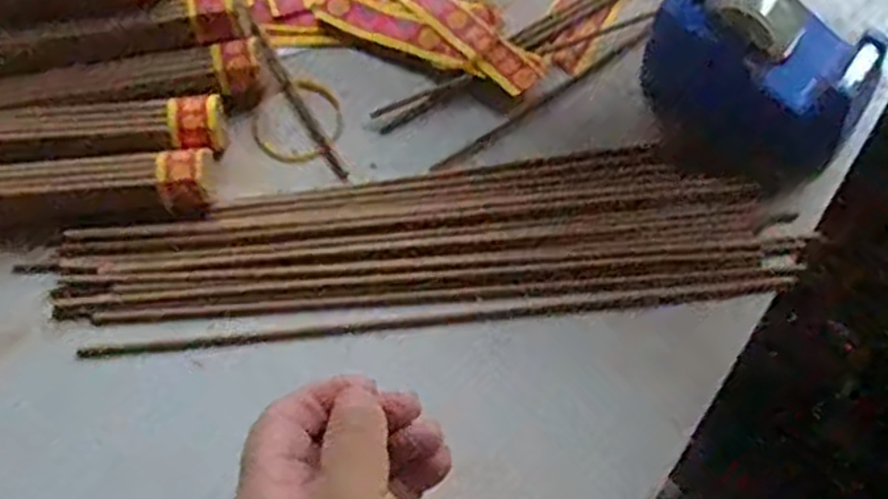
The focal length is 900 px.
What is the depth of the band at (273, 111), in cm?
44.0
